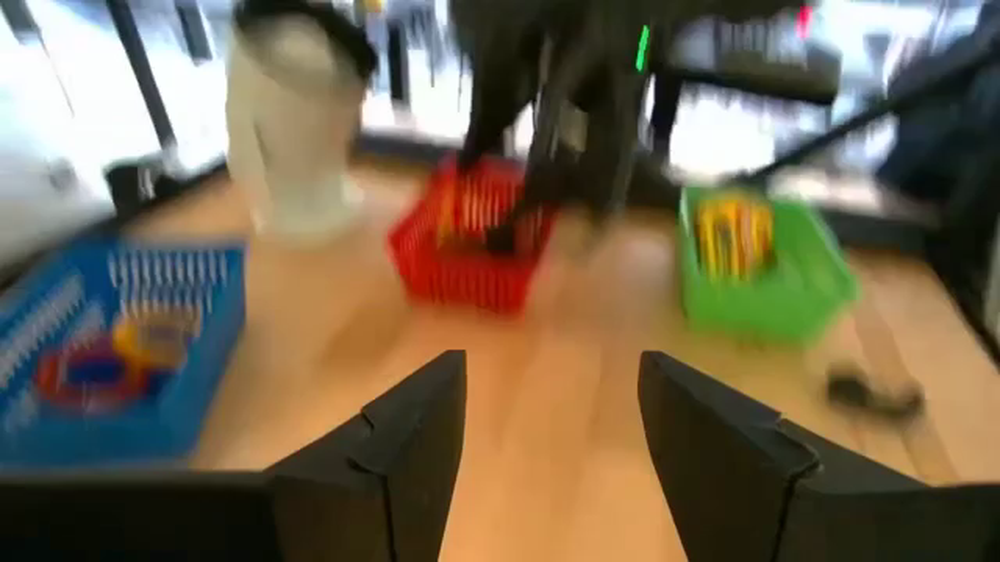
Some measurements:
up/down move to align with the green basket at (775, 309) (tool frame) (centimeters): 8.2 down
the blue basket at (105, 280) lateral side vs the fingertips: left
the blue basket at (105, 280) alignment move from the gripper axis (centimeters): 28.2 left / 5.7 down
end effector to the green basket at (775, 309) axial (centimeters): 23.4
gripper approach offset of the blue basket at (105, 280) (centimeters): 22.3
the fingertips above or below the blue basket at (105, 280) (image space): below
